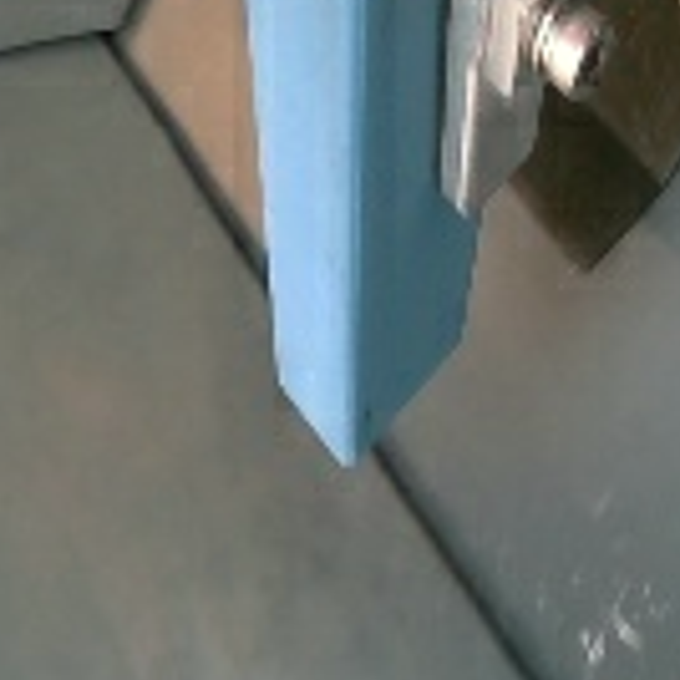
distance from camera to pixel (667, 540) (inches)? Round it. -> 12 inches
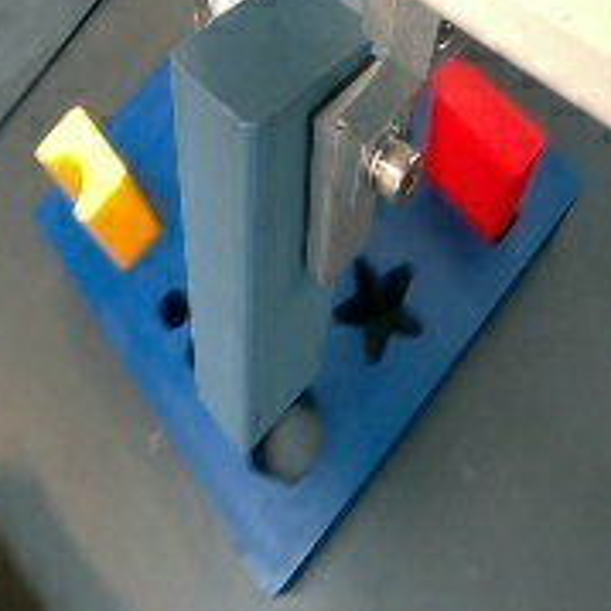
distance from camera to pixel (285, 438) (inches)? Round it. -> 13 inches
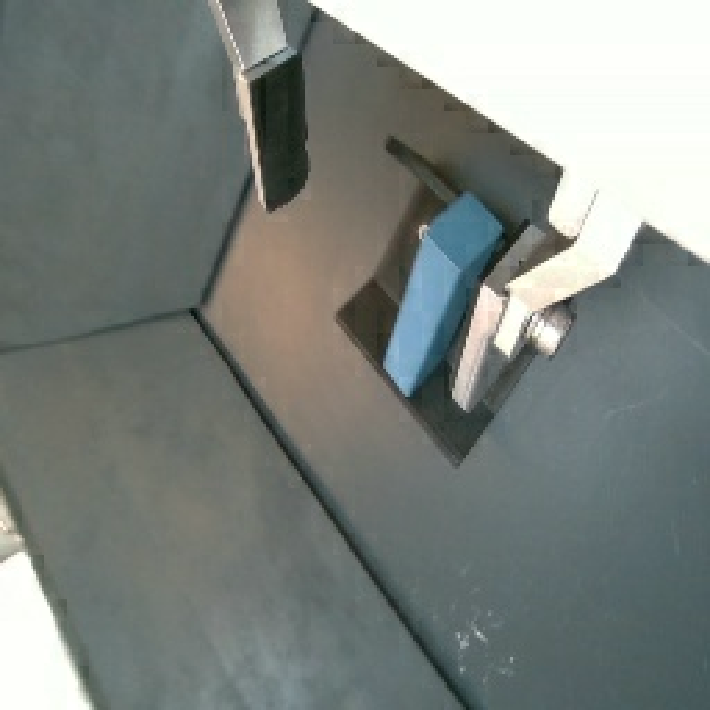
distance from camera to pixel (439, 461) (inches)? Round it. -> 13 inches
